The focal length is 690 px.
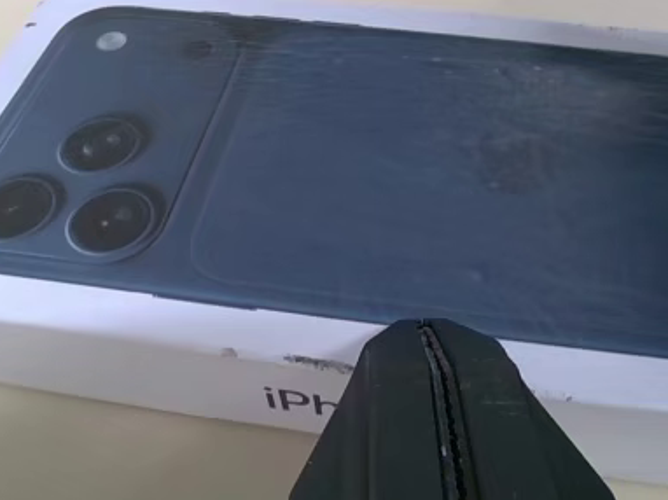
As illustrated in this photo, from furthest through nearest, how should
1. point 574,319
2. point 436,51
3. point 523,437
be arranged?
point 436,51
point 574,319
point 523,437

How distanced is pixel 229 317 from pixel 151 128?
4.6 centimetres

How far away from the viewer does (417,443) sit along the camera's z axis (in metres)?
0.066

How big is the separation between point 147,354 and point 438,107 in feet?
0.227

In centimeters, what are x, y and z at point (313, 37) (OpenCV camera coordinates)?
(-0.4, -4.4, 14.5)

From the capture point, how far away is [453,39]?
144 millimetres

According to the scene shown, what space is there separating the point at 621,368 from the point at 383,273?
1.47 inches

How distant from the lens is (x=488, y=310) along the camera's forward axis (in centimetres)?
10.2

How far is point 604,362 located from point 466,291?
0.022 meters

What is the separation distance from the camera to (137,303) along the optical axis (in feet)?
0.349

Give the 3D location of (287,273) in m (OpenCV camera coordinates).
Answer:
(-0.007, 0.004, 0.108)

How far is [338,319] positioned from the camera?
10.2cm

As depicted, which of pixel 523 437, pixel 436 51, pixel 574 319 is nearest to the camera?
pixel 523 437

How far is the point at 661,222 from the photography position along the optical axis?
0.109 metres

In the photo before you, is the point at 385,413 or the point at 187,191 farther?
the point at 187,191

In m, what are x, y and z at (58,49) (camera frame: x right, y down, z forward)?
(-0.057, -0.042, 0.148)

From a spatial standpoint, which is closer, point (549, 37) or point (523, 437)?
point (523, 437)

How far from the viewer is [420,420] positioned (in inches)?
2.73

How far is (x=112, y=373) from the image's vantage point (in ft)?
0.374

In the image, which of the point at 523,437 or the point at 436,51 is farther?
the point at 436,51

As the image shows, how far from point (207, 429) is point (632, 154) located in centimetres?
8.9

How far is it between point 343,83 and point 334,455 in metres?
0.087

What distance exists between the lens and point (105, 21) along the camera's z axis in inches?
6.03
